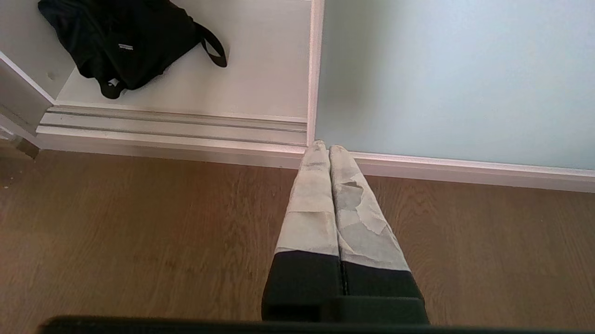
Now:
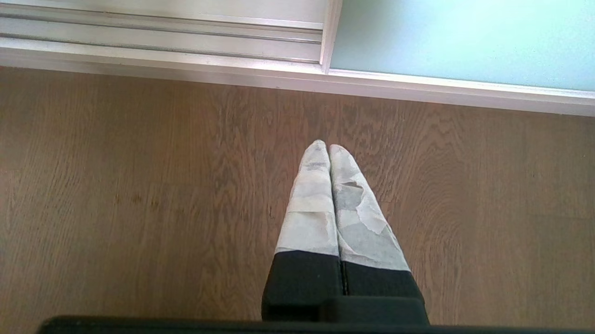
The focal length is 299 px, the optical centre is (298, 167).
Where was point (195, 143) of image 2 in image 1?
[210, 210]
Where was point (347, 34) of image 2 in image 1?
[333, 122]
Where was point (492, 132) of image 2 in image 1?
[460, 201]
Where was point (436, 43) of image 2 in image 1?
[398, 127]
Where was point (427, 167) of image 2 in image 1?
[409, 231]
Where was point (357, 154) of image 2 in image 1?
hidden
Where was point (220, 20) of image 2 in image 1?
[238, 117]
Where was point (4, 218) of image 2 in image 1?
[30, 276]
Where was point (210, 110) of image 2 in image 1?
[225, 184]
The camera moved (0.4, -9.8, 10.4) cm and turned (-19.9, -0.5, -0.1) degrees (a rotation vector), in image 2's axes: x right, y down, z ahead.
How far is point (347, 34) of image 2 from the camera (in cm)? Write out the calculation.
Same point in image 1: (333, 122)
Lens distortion: small
With the camera's turn undone = (333, 122) rotated by (19.9, 0.5, 0.1) degrees = (340, 5)
Shift in y = 5 - 34 = -29 px
Pixels from centre = 5 - 167 = -162 px
Depth = (focal length * move down - pixels from centre * move ahead) / shift = (299 * (-9.8) - (-162) * 10.4) / (-29) = (-2930.2 - (-1684.8)) / (-29) = -1245.4 / (-29) = 42.9 cm
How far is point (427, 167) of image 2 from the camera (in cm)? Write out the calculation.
Same point in image 1: (409, 231)
Lens distortion: small
With the camera's turn undone = (409, 231) rotated by (19.9, 0.5, 0.1) degrees = (410, 126)
Shift in y = 126 - 167 = -41 px
Pixels from centre = 126 - 167 = -41 px
Depth = (focal length * move down - pixels from centre * move ahead) / shift = (299 * (-9.8) - (-41) * 10.4) / (-41) = (-2930.2 - (-426.4)) / (-41) = -2503.8 / (-41) = 61.1 cm
